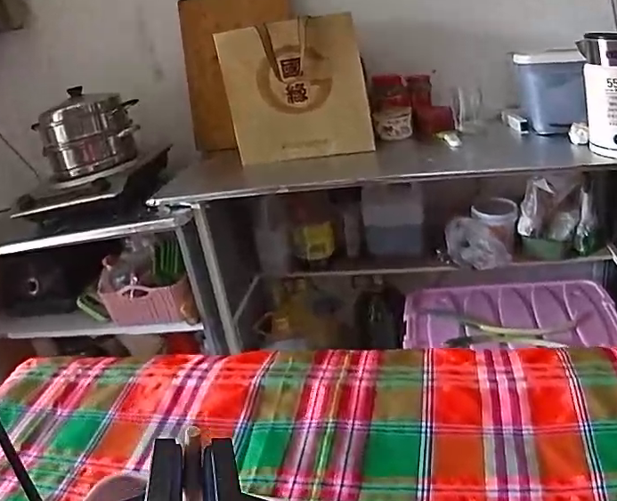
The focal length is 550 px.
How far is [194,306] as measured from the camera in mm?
1238

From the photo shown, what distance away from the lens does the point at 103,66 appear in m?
1.490

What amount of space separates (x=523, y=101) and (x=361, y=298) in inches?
27.91

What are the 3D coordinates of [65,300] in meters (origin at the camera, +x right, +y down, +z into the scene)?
(-0.646, 0.127, 1.360)

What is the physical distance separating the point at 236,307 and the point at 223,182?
1.035 feet

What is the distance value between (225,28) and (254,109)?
33.6cm

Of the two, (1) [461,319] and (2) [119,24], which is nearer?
(1) [461,319]

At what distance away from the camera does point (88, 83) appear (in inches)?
59.46

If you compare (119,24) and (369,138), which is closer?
(369,138)

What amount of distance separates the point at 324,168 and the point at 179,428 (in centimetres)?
78.5

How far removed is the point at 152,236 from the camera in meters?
1.257

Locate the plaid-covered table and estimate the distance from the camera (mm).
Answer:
(591, 479), 345 mm

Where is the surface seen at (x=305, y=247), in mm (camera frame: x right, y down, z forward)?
(-7, -7, 1471)

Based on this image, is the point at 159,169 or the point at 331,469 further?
the point at 159,169

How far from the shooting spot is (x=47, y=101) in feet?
5.046

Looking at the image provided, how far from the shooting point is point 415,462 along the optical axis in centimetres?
39.4

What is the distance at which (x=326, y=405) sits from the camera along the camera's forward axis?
1.531 feet

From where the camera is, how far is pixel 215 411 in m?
0.482
